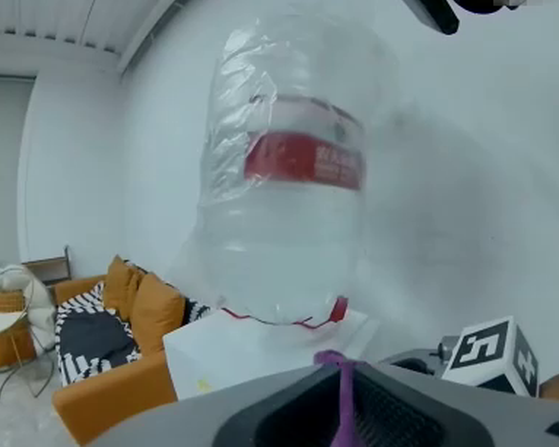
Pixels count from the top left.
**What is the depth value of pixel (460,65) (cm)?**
32.7 cm

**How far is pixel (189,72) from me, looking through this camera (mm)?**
1089 mm

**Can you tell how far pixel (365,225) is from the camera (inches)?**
18.9 in

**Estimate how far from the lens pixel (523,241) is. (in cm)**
25.7 cm

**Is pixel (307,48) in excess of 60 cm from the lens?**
no

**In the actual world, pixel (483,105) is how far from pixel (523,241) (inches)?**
11.6 in

